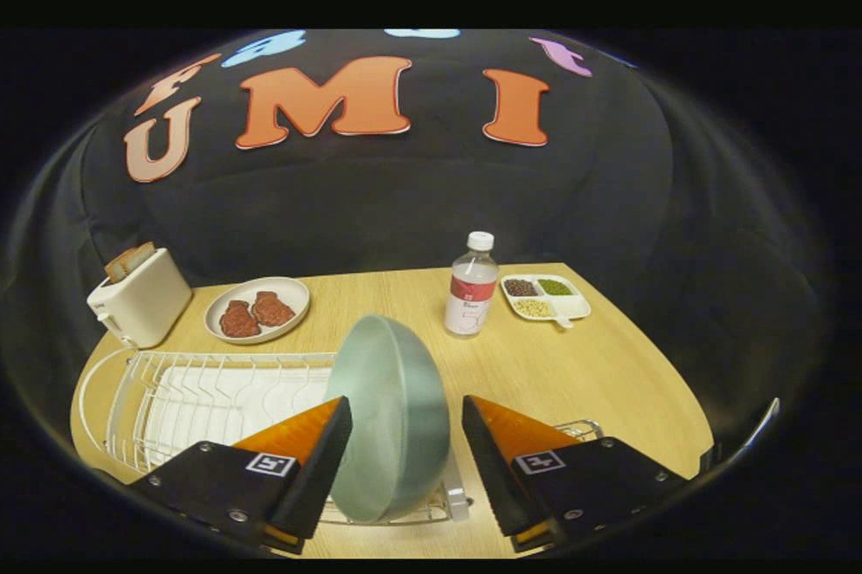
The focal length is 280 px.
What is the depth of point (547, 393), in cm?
31.4
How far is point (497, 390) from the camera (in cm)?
32.8
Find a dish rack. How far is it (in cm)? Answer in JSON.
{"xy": [196, 396], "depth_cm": 30.0}
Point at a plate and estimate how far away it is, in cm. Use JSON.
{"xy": [292, 291], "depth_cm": 50.6}
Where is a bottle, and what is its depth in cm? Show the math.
Location: (473, 267)
Edge pixels: (451, 281), (494, 287)
Size in the image = sqrt((494 - 451)**2 + (287 - 281)**2) = 43 px
Actual size ~ 5.6 cm
Depth = focal length * actual size / size in the image = 280 * 5.6 / 43 = 36.5 cm
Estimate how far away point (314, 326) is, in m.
0.45
